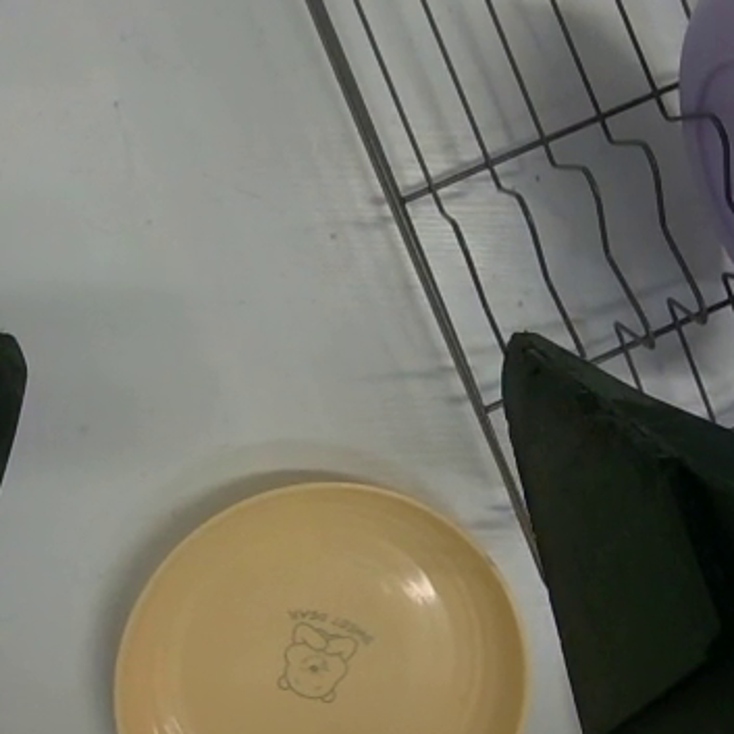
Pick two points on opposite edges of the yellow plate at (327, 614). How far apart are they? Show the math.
True size ≈ 18.8 cm
Edge pixels: (132, 615), (516, 615)
Size in the image = 516 - 132 = 384 px
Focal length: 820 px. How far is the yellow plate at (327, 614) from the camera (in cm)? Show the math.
Distance = focal length · true size / size in the image = 820 · 18.8 / 384 = 40.1 cm
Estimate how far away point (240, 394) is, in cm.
40.1
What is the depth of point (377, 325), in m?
0.405
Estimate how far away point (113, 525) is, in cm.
39.8
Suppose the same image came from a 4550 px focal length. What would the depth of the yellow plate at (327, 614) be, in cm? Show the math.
Distance = focal length · true size / size in the image = 4550 · 18.8 / 384 = 222.8 cm
